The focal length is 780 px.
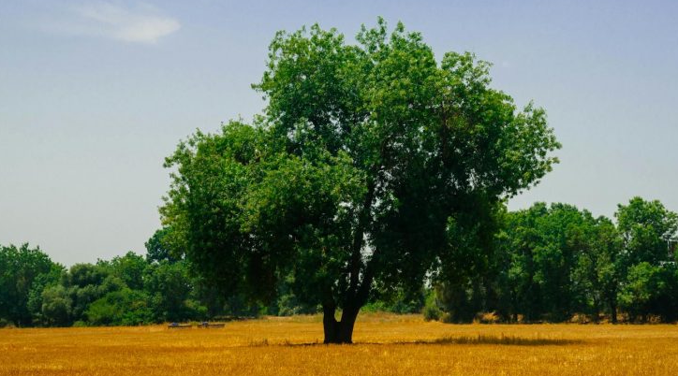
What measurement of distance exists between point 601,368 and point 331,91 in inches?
978

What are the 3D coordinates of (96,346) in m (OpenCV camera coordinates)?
(-15.85, 10.40, 52.41)

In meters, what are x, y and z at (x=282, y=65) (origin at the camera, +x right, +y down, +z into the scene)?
(-3.46, -7.48, 47.97)

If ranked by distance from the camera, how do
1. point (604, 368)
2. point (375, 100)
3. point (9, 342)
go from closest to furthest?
point (604, 368) → point (375, 100) → point (9, 342)

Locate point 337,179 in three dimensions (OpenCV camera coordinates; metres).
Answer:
(-0.07, -0.47, 41.55)

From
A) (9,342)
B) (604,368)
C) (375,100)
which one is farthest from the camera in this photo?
(9,342)

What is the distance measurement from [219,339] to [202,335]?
44.4ft

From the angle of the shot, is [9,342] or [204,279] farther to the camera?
[9,342]

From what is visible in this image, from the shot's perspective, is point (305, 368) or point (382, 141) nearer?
point (305, 368)

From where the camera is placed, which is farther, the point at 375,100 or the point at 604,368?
the point at 375,100

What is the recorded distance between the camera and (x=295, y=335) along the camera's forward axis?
2807 inches

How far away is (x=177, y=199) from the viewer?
46.1m

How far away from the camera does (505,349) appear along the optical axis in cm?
3949

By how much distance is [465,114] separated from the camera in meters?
44.8

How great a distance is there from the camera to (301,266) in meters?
42.1

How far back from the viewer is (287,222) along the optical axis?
4347 centimetres

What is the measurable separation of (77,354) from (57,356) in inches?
59.1

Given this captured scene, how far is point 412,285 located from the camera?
155ft

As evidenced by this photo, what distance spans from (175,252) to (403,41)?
1906 cm

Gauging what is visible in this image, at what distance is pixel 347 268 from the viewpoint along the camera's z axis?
153 ft

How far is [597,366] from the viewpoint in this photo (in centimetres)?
2931

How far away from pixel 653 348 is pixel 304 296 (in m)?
19.0

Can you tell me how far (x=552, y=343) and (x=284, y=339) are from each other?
23164 mm
